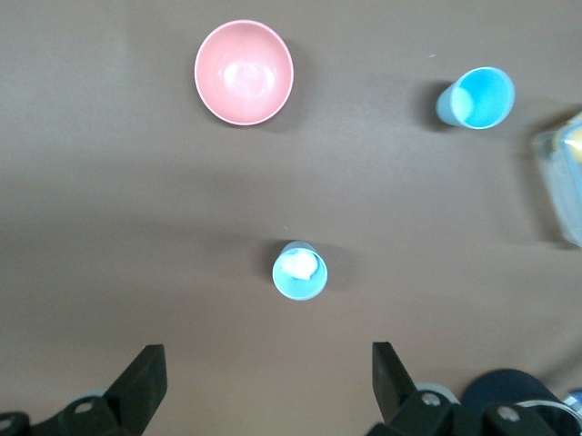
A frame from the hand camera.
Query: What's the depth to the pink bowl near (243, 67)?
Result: around 51 cm
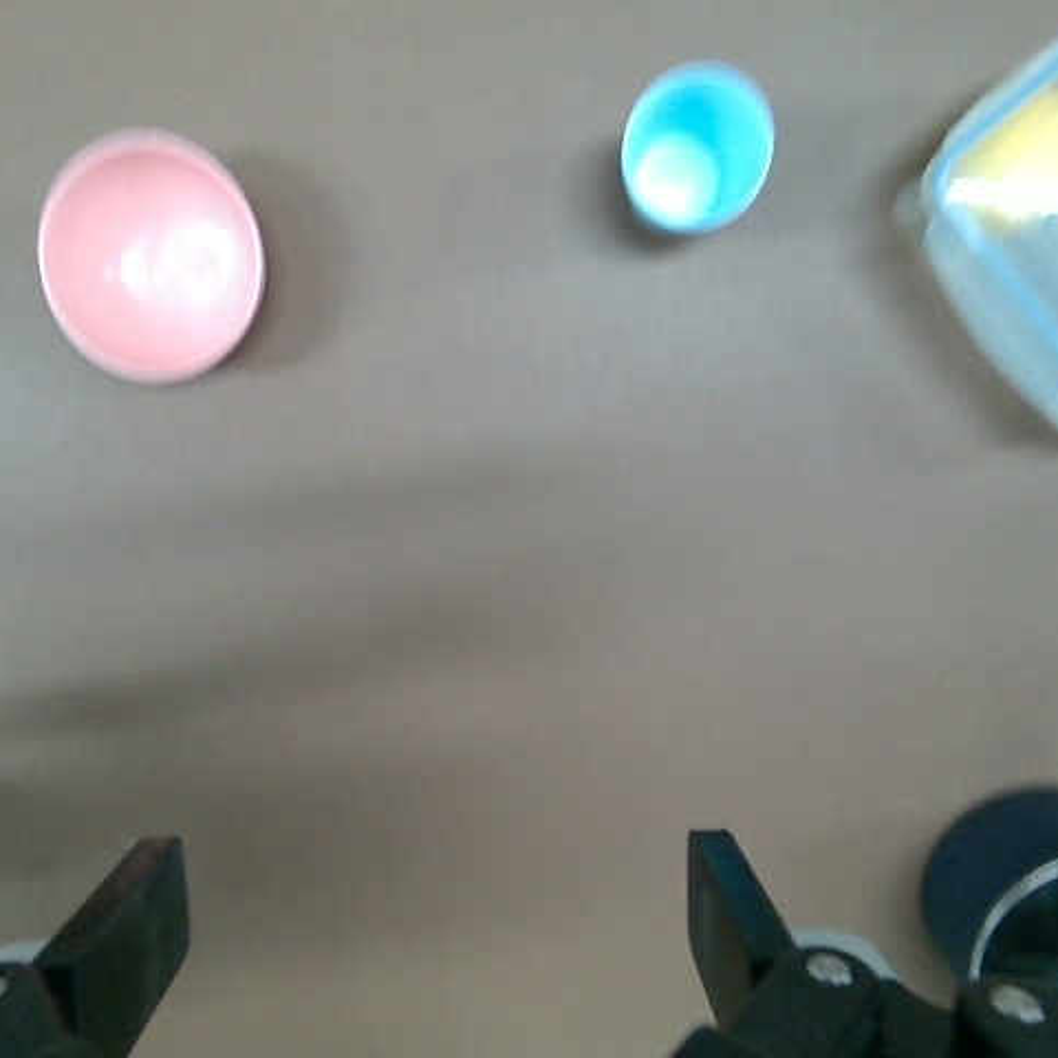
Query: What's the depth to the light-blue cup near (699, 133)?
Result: around 50 cm
